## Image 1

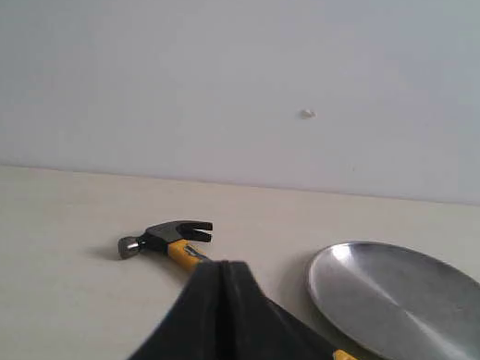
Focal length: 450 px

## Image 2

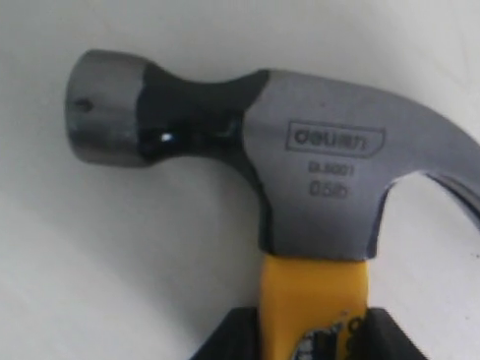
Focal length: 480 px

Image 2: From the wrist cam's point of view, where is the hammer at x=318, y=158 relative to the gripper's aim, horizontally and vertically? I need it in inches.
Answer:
0.0 to the right / 1.9 up
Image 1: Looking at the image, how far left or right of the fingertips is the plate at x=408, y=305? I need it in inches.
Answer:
7.6 to the right
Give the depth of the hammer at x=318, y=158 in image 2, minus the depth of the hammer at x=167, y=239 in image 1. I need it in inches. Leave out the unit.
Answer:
-16.2
